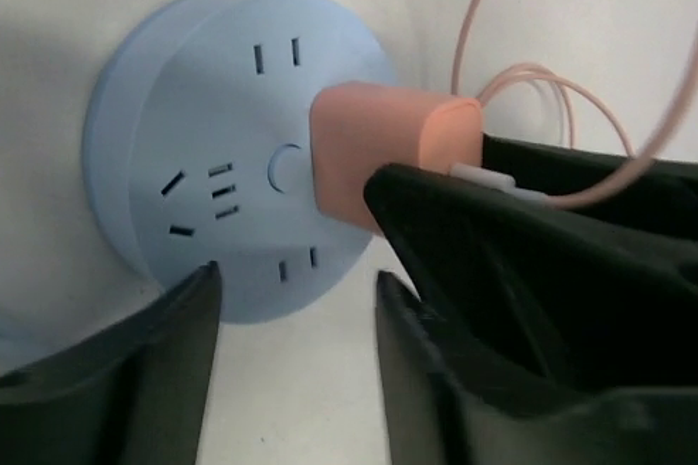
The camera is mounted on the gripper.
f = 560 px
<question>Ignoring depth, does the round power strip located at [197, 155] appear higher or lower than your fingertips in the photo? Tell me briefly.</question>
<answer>The round power strip located at [197, 155] is higher in the photo.</answer>
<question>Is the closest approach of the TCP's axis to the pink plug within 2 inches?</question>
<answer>Yep</answer>
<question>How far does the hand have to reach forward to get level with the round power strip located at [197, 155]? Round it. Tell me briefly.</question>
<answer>1 inch.</answer>
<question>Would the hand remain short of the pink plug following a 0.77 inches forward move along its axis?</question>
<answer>Yep</answer>
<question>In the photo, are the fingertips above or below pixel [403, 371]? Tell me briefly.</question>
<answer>The fingertips appear above pixel [403, 371] in the photo.</answer>
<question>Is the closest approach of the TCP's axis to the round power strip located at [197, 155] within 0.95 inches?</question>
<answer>Nope</answer>
